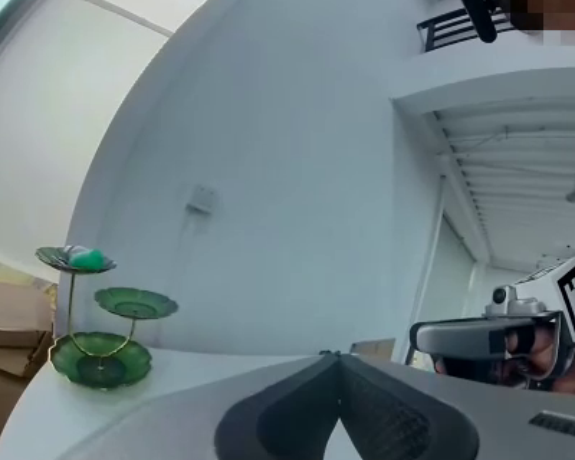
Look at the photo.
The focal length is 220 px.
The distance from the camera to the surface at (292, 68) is 892 millimeters.
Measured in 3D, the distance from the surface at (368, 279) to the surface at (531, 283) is 1215 millimeters.
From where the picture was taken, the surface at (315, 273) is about 1048 millimeters away.
